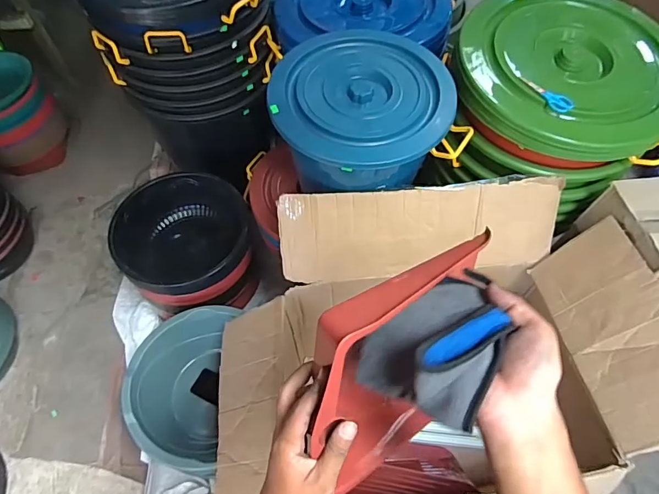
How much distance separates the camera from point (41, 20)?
1.769 meters

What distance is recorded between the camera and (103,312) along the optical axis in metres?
1.485

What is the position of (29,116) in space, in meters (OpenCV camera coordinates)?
(-1.168, -0.509, 1.672)

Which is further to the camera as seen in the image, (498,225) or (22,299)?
(22,299)

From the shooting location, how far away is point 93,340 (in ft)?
4.704

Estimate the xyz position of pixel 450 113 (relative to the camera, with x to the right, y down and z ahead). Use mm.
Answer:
(243, -268, 860)

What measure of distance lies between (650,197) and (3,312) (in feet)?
5.855

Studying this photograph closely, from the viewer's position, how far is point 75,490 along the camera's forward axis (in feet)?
3.972

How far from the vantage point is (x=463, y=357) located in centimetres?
33.4

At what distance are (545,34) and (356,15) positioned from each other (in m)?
0.500

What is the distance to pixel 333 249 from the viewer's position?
0.989 metres

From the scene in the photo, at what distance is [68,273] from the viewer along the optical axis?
1591 millimetres

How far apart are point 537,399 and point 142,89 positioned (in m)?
1.197

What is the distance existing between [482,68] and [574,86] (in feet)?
0.701

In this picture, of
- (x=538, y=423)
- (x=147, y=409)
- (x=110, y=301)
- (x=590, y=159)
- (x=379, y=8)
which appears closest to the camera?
(x=538, y=423)

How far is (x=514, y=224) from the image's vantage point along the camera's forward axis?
98.7cm

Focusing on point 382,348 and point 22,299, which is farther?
point 22,299

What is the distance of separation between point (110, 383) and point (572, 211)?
1.433 metres

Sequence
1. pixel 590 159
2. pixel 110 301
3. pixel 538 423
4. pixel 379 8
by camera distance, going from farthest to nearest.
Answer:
pixel 110 301, pixel 379 8, pixel 590 159, pixel 538 423

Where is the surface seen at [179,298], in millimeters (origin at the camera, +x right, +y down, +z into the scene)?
(-449, 154, 1282)

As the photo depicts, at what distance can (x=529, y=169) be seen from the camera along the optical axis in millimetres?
938

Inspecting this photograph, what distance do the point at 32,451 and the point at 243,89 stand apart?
1.212 m

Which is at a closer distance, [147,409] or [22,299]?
[147,409]
